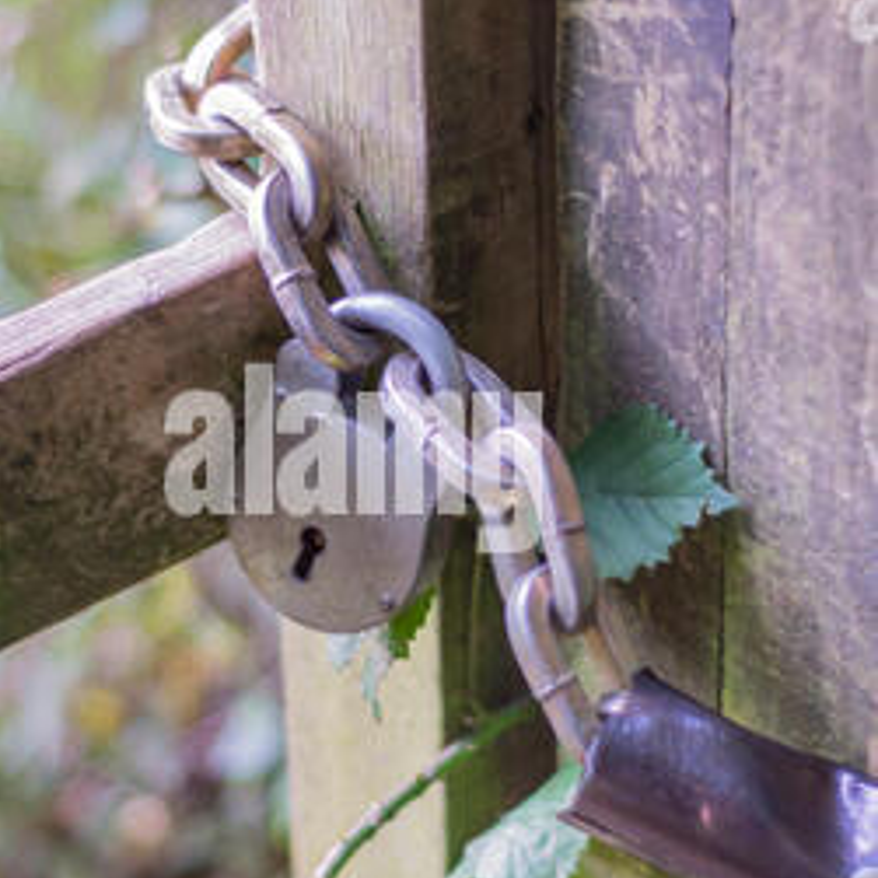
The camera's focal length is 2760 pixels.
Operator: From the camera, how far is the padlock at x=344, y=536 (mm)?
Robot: Roughly 774 mm.
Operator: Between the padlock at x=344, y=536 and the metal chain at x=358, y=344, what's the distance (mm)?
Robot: approx 65 mm
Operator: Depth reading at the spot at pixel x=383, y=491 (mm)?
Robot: Somewhere near 759 mm.
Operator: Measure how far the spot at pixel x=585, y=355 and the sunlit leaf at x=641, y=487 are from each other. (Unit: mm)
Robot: Estimated: 47 mm.
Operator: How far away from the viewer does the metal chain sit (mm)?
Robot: It's roughly 735 mm from the lens.
